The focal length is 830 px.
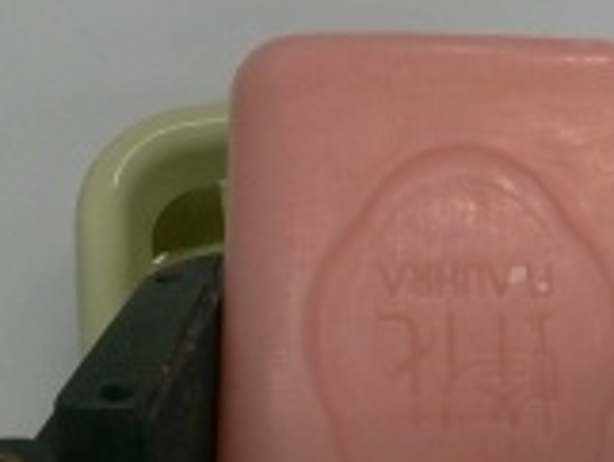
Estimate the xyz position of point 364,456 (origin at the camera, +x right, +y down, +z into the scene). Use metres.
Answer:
(0.006, 0.022, 0.078)

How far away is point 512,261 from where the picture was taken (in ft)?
0.271

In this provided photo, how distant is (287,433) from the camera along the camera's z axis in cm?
8.0

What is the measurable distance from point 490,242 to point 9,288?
0.384ft

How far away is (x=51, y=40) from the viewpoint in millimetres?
196

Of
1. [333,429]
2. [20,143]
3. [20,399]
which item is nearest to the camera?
[333,429]

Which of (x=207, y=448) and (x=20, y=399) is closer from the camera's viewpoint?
(x=207, y=448)

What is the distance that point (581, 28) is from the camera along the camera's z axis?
195 mm

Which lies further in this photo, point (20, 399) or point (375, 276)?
point (20, 399)

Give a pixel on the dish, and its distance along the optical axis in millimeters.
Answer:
(150, 200), 148 millimeters

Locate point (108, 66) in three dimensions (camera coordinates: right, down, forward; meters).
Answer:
(-0.044, -0.037, 0.193)

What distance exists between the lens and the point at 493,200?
0.277 ft

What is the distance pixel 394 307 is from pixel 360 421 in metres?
0.012

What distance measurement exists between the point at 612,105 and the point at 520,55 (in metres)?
0.011

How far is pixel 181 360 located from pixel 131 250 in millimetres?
69

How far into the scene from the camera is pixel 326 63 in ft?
0.294

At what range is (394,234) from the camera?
0.084 meters

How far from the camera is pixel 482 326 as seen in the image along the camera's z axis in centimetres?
8.1
